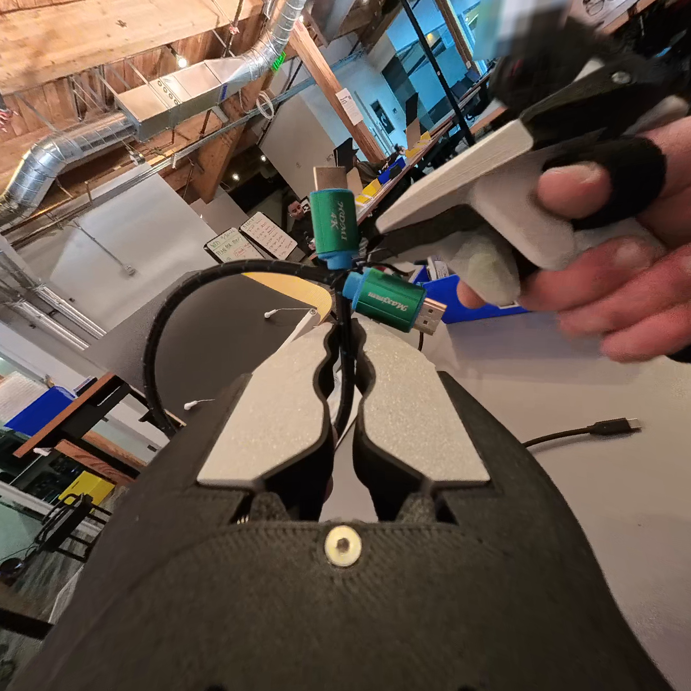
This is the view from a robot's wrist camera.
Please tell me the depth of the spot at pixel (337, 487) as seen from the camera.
Maybe 42.7 cm.
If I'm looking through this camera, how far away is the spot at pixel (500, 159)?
Approximately 10.9 cm.
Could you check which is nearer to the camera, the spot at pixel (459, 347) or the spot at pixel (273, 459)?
The spot at pixel (273, 459) is closer.
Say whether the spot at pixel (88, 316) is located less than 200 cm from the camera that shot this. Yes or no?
No
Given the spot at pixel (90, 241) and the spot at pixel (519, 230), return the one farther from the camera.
The spot at pixel (90, 241) sits farther back.
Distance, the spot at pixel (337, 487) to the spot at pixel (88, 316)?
461.6 cm
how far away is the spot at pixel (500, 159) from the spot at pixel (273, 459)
That's roughly 12.9 cm.
